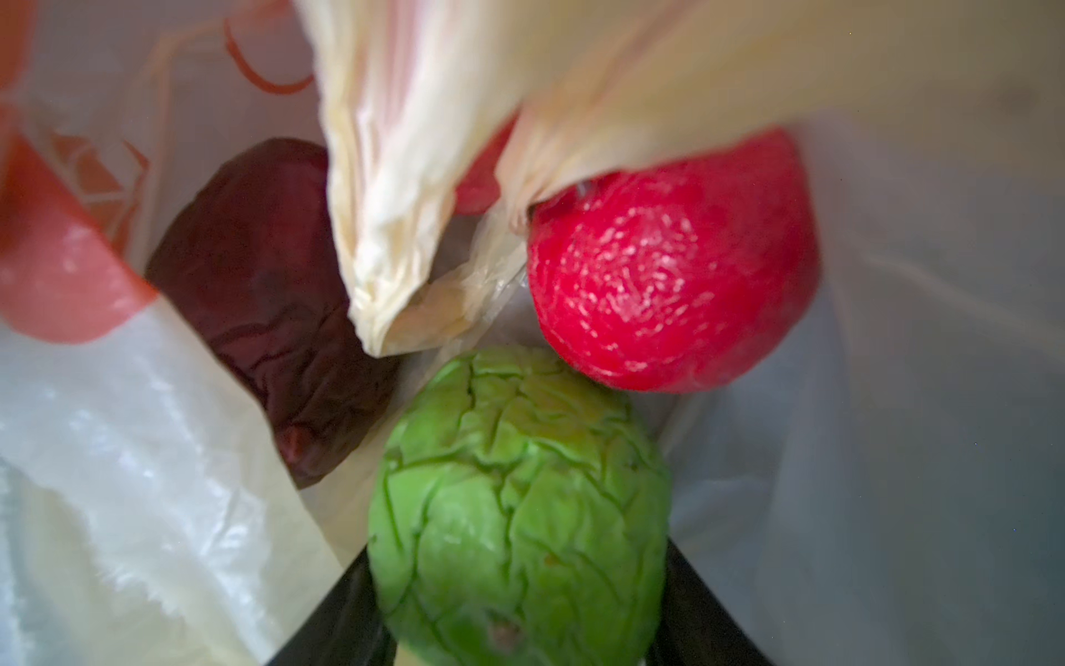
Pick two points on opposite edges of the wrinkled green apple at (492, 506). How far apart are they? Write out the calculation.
Real size ~ 5.6 cm
Edges: (370, 506), (670, 506)
Apparent size = 670 - 370 = 300 px
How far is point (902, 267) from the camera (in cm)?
10.2
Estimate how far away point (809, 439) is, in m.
0.109
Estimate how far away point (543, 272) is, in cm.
7.4
